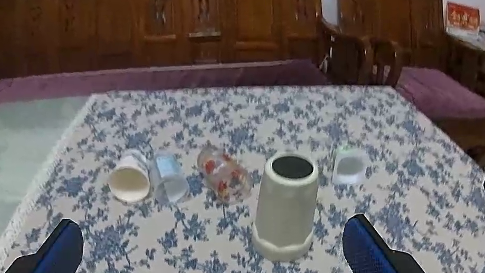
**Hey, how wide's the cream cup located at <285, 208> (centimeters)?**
7.6cm

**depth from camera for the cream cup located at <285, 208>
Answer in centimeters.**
38.2cm

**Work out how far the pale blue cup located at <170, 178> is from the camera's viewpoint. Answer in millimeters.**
529mm

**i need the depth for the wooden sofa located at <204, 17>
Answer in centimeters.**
155.0cm

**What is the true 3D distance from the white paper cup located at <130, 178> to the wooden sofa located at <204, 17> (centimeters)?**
120.3cm

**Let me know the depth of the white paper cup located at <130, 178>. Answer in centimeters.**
53.4cm

